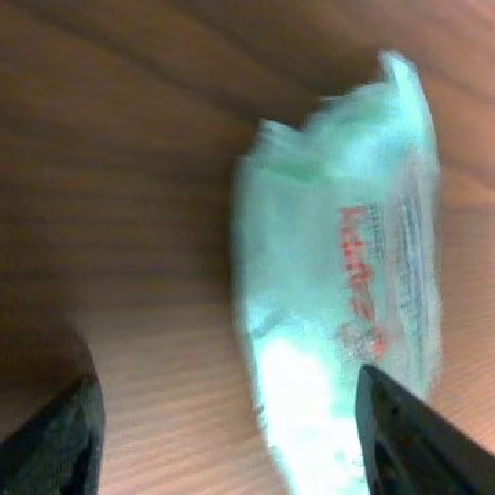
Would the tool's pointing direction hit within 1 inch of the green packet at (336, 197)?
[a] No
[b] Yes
a
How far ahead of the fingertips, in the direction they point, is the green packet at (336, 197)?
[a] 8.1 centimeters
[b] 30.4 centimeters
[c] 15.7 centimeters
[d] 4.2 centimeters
d
